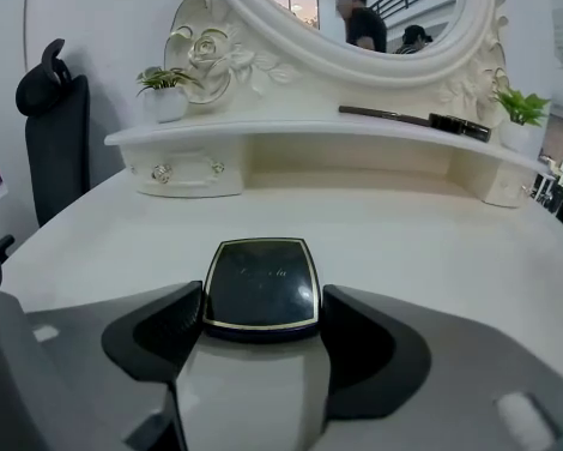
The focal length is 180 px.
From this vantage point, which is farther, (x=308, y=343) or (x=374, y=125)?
(x=374, y=125)

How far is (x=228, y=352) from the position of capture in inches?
3.52

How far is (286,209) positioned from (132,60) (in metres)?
0.482

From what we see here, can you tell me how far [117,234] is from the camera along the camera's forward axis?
0.153m

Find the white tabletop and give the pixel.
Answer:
(435,238)

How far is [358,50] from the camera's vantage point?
0.573 ft

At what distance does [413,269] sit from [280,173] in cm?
21.1

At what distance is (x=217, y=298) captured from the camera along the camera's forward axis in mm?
95

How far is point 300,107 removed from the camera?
0.241 meters

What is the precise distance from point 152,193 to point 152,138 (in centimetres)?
8.8

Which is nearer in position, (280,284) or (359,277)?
(280,284)

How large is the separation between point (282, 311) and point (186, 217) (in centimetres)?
14.7

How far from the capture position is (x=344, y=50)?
0.175 meters

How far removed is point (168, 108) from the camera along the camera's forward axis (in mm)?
172

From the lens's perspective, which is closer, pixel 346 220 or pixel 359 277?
pixel 359 277

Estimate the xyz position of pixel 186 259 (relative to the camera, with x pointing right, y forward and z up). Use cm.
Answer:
(-7.8, 13.9, -3.0)

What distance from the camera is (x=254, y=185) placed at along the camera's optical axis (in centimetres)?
23.8

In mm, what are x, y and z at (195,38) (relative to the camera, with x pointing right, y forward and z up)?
(-123, 166, 274)
